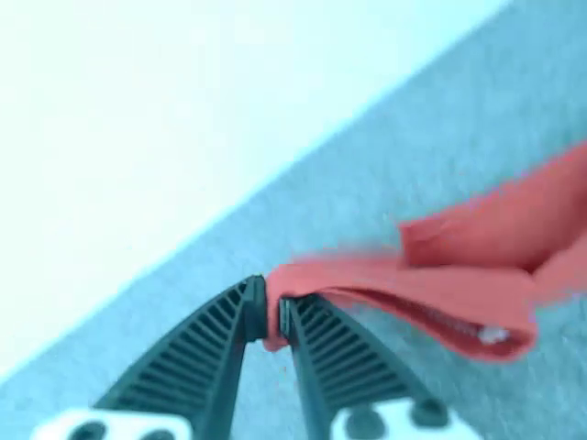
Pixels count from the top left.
[request] How far away does the point at x=495, y=65 sit from the point where this was shot?
[reply] Approximately 47.5 cm
[request] So how far is the point at x=495, y=65 from the point at x=66, y=288?
[reply] Approximately 55.2 cm
[request] Give me the depth of the point at x=340, y=166.
[reply] Approximately 46.1 cm
[request] depth of the point at x=521, y=16
[reply] Approximately 49.8 cm
[request] How far away from the viewer does the point at x=497, y=137 sit?
[reply] Approximately 43.2 cm
[request] In this picture, how far from the camera is the point at x=369, y=117?
[reply] Approximately 48.2 cm
